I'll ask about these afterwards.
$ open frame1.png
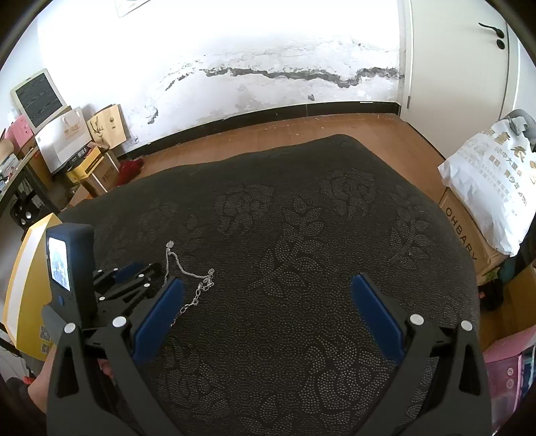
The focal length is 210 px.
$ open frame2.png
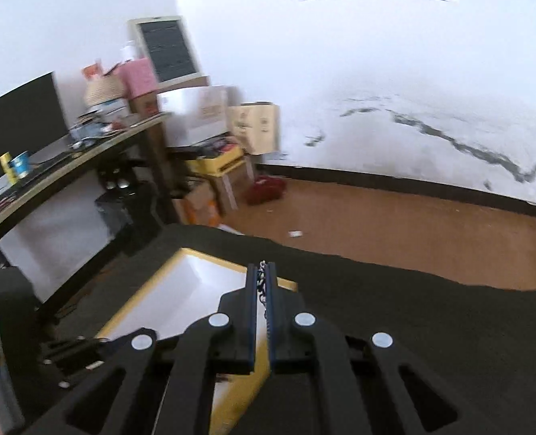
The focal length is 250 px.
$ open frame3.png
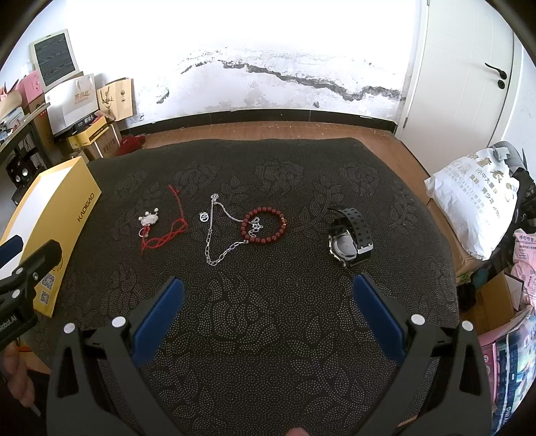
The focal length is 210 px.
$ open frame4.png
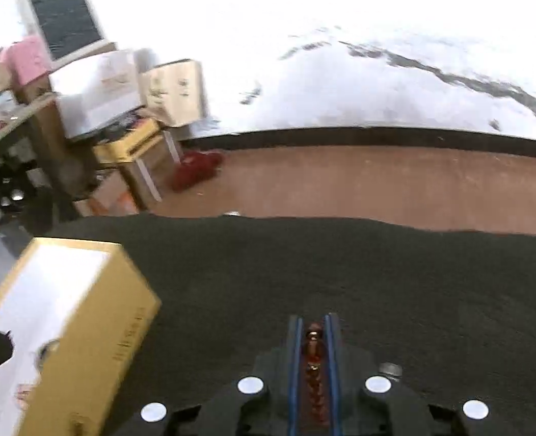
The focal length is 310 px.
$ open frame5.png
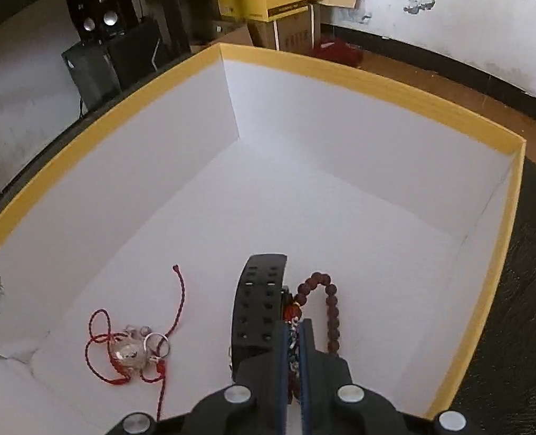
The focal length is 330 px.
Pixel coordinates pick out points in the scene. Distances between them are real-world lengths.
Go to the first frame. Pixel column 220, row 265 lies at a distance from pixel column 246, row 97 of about 139.5 cm.
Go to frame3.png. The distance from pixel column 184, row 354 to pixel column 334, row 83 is 171.9 cm.
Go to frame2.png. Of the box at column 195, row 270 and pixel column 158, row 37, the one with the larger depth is pixel column 158, row 37.
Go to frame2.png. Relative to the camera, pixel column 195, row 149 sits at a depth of 126.6 cm.
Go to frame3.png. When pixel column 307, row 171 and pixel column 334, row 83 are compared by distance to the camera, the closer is pixel column 307, row 171.
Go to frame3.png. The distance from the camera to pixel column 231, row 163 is 40.0 cm.
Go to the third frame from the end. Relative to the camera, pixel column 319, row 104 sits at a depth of 140.5 cm.
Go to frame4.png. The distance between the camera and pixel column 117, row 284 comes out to 32.1 cm.
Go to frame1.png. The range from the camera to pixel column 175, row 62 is 99.2 cm.
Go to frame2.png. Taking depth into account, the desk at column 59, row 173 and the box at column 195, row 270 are 60.4 cm apart.
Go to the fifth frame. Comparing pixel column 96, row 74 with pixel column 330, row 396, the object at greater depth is pixel column 96, row 74.
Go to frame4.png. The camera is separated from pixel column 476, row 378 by 21.2 cm.
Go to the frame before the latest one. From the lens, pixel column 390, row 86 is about 127.6 cm away.
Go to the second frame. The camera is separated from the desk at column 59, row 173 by 59.0 cm.
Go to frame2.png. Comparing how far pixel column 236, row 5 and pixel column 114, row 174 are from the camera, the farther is pixel column 236, row 5.
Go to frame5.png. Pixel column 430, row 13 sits 106.9 cm from the camera.
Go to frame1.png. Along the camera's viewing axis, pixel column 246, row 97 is 127.6 cm out.
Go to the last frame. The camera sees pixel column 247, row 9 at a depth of 104.1 cm.
